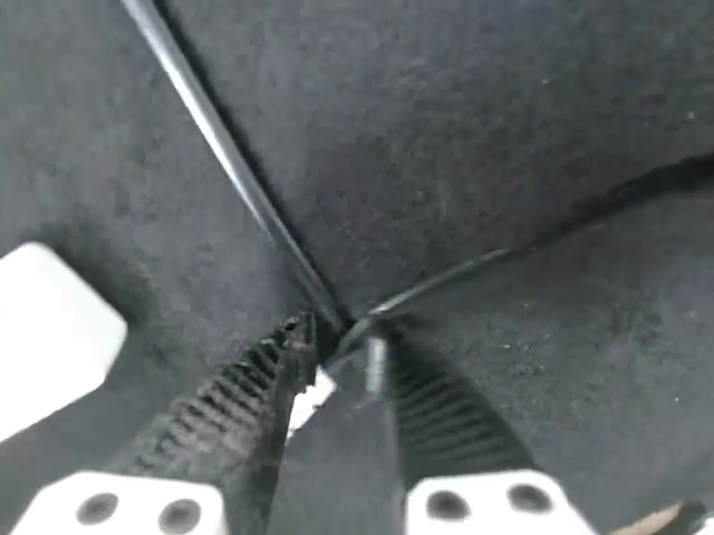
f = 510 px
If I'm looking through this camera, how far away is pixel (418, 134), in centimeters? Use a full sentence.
Pixel (418, 134) lies at roughly 11 centimeters from the camera.

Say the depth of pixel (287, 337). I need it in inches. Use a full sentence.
The estimated depth of pixel (287, 337) from the camera is 5 inches.

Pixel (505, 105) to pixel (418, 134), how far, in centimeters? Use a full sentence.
Between pixel (505, 105) and pixel (418, 134), the distance is 2 centimeters.

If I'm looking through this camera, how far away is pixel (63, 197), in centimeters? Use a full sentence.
From the viewpoint of this photo, pixel (63, 197) is 11 centimeters away.

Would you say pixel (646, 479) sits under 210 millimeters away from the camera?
yep

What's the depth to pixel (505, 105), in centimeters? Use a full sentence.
The distance from the camera to pixel (505, 105) is 10 centimeters.

